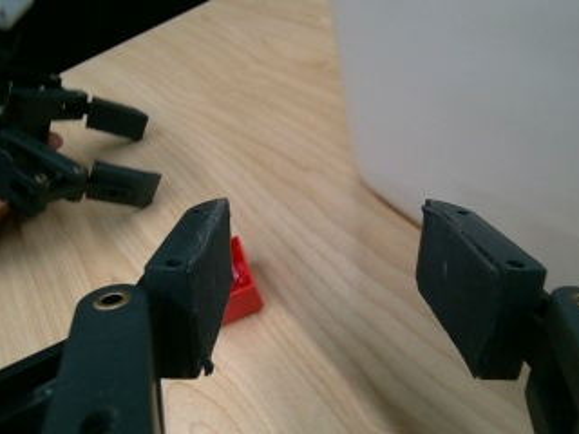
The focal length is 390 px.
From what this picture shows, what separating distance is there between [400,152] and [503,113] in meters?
0.057

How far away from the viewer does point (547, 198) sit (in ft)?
0.386

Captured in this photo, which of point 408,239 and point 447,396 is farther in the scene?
point 408,239

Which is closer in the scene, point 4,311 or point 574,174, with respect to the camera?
point 574,174

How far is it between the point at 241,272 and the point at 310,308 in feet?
0.118

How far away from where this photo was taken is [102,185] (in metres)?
0.225

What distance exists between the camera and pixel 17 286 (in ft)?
0.758

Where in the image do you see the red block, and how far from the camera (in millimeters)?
(243,281), 177 millimeters

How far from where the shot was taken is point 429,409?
144mm

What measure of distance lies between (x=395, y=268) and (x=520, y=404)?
0.072m

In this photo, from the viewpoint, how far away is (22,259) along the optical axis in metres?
0.246

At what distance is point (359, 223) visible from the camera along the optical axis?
209 millimetres

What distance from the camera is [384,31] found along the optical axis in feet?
0.429

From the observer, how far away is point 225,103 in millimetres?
319

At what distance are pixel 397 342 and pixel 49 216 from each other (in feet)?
0.788

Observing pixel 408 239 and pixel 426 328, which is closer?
pixel 426 328

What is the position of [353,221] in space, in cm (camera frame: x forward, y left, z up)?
(21.0, -3.4, -0.2)

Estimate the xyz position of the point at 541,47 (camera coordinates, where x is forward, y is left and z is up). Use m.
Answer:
(0.092, -0.060, 0.040)
